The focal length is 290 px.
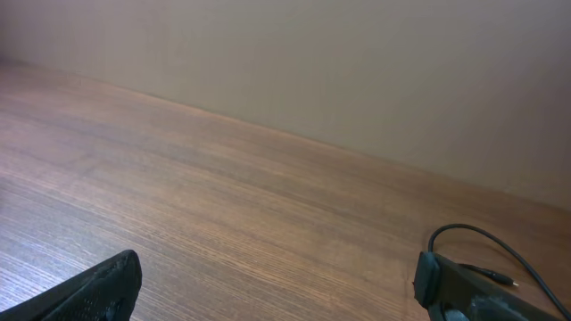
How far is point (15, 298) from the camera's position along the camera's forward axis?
242mm

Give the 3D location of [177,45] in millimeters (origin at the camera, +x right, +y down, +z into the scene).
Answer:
(-234, -255, 639)

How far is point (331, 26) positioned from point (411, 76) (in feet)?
0.568

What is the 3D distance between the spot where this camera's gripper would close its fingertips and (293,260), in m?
0.245

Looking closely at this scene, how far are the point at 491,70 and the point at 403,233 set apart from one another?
1.065 feet

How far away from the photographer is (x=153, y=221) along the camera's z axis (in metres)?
0.343

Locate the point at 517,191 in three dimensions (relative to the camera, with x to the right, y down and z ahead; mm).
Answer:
(451, 61, 551)

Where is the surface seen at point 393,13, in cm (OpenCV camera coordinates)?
(19.1, -25.1, 49.3)

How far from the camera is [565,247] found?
0.430m

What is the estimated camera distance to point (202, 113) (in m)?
0.666

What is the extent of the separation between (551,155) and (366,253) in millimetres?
425

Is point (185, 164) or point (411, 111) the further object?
point (411, 111)

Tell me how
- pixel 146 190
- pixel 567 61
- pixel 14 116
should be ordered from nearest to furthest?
pixel 146 190, pixel 567 61, pixel 14 116

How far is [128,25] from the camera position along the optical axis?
656mm

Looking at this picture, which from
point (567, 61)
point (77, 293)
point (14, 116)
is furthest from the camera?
point (14, 116)

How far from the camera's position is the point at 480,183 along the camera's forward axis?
56.7 cm

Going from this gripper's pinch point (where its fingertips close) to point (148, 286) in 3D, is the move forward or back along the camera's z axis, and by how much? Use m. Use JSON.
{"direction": "forward", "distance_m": 0.175}

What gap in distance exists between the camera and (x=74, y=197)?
0.359 m

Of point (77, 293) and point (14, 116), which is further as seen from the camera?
point (14, 116)

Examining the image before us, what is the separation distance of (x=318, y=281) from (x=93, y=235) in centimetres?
24.8

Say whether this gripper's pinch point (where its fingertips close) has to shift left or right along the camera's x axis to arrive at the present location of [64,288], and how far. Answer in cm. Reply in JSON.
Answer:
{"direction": "left", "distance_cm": 5.0}

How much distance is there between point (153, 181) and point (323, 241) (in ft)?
0.825

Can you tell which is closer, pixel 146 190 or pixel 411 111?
pixel 146 190

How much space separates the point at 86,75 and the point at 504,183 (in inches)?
39.34

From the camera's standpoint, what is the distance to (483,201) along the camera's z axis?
51.1 centimetres

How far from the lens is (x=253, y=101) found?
2.101 ft

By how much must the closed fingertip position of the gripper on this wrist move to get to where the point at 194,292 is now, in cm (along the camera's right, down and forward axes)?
(-8.4, 9.1, 17.8)
